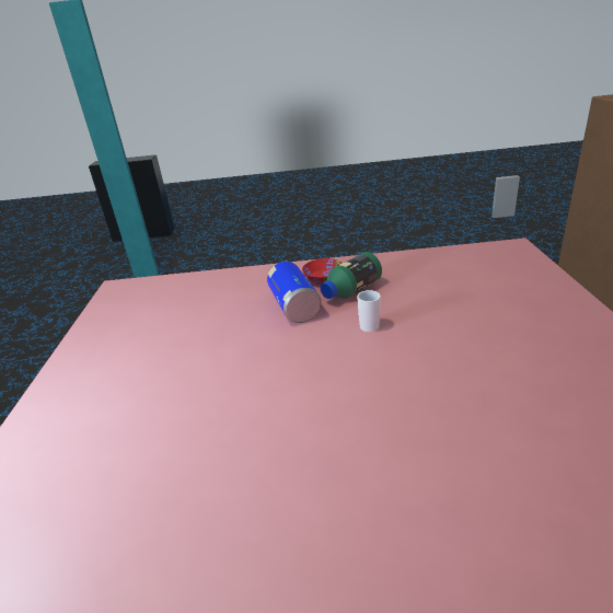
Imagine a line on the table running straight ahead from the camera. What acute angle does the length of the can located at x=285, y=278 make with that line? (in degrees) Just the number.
15
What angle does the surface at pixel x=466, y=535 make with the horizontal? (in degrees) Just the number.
0
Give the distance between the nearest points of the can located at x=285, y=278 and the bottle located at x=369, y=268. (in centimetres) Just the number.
1.4
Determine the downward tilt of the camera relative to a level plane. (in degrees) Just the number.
31
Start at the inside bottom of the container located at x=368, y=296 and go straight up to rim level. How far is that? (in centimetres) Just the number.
5.3
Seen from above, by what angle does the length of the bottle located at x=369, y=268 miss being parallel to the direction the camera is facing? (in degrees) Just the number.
49
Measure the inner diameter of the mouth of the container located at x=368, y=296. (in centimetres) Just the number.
3.2
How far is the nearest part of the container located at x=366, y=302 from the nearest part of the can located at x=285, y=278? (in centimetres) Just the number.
6.8
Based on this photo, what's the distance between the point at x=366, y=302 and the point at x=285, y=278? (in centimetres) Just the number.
15.7
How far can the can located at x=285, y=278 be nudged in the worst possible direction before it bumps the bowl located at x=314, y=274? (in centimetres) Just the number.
1.3
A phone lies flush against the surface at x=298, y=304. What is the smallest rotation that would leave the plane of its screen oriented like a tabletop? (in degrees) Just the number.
90
